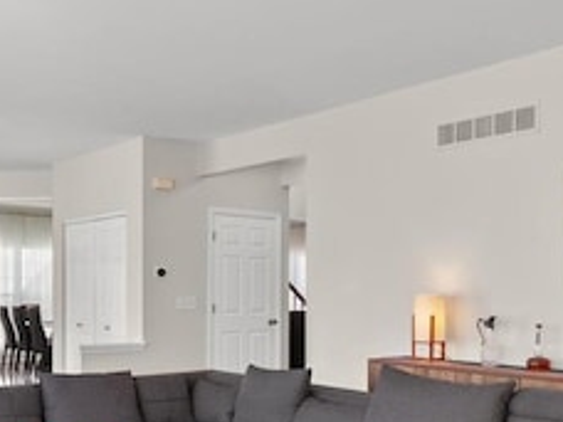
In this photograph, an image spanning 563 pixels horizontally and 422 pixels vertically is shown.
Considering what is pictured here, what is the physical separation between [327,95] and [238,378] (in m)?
2.33

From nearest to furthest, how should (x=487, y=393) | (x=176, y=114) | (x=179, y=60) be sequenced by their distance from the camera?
(x=487, y=393) < (x=179, y=60) < (x=176, y=114)

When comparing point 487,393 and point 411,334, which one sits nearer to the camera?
point 487,393

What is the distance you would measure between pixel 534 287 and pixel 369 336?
4.81 feet

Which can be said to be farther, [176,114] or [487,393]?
[176,114]

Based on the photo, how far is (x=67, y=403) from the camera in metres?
4.27

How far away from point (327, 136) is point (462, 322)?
6.54 feet

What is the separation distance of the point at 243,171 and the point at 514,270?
3411 millimetres

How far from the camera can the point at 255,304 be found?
25.5 ft

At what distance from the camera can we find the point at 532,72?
499 centimetres

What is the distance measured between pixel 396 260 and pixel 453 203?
630 mm

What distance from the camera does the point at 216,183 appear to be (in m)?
7.68

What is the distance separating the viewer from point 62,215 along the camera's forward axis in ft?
28.4

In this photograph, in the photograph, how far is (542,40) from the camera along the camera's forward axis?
473cm

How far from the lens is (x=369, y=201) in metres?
5.99

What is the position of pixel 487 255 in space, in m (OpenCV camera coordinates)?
(1.35, 0.30, 5.12)

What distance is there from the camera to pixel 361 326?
5.95 metres

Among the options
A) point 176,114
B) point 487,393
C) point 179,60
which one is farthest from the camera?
point 176,114

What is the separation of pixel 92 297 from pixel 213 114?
2672mm

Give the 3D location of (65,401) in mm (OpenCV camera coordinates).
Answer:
(-1197, 1062, 4272)

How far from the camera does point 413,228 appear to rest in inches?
221

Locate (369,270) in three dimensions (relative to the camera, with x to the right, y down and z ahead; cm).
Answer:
(67, 47, 593)
